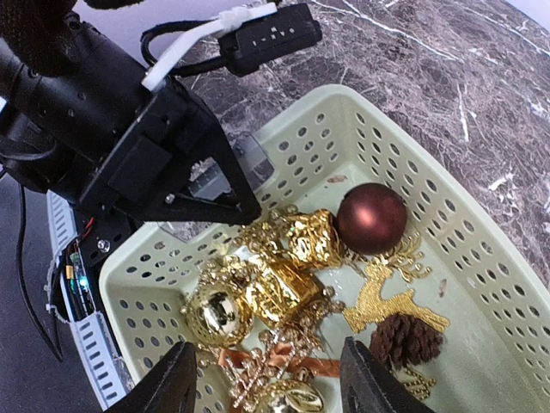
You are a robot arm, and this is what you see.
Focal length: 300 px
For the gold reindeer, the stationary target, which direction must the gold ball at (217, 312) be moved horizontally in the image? Right
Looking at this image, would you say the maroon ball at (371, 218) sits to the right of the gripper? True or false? True
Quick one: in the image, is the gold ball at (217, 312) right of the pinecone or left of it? Left
